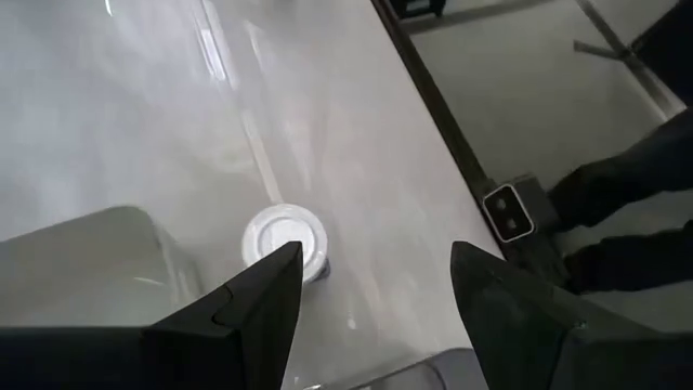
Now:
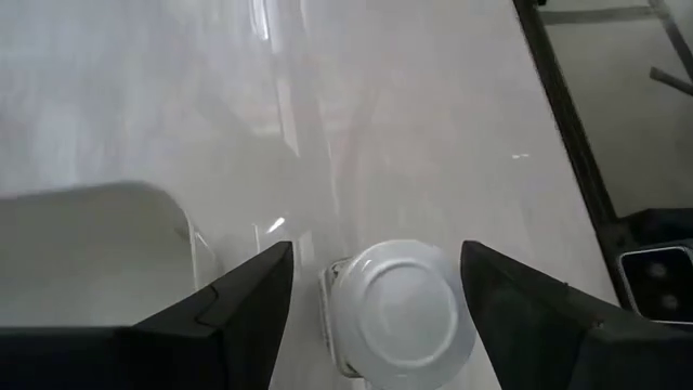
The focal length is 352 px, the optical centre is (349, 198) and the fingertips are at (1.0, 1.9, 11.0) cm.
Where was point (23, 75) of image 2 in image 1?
[16, 144]
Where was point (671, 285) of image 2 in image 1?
[510, 213]
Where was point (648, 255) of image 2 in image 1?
[495, 194]
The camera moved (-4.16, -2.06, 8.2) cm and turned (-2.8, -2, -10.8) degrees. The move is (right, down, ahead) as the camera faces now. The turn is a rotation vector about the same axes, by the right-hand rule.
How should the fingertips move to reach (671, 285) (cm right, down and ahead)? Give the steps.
In image 1: (510, 213)
Lens distortion: small
Corrected for the turn = (510, 213) rotated by (2.8, 2, 10.8) degrees = (520, 227)
Shift in x = 520 − 671 = -151 px
Pixels from centre = 520 − 349 = 171 px
Depth = (focal length × move right − pixels from centre × move ahead) ÷ shift = (352 × (-4.16) − 171 × 8.2) ÷ (-151) = (-1464.32 − 1402.2) ÷ (-151) = -2866.52 ÷ (-151) = 19.0 cm
Right of the camera ≈ 17.7 cm
Down from the camera ≈ 4.7 cm
From the fingertips = (right, down, depth) − fingertips = (17.7, 4.7, 19.0) − (1.0, 1.9, 11.0) = (16.7, 2.8, 8.0) cm
Would closing now pinch that exact spot? no
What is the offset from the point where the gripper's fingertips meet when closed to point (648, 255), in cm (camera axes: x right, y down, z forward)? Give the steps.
In image 1: (495, 194)
Lens distortion: small
Corrected for the turn = (495, 194) rotated by (2.8, 2, 10.8) degrees = (509, 206)
Shift in x = 509 − 648 = -139 px
Pixels from centre = 509 − 349 = 160 px
Depth = (focal length × move right − pixels from centre × move ahead) ÷ shift = (352 × (-4.16) − 160 × 8.2) ÷ (-139) = (-1464.32 − 1312) ÷ (-139) = -2776.32 ÷ (-139) = 20.0 cm
Right of the camera ≈ 17.3 cm
Down from the camera ≈ 3.3 cm
From the fingertips = (right, down, depth) − fingertips = (17.3, 3.3, 20.0) − (1.0, 1.9, 11.0) = (16.3, 1.4, 9.0) cm
Would closing now pinch that exact spot? no
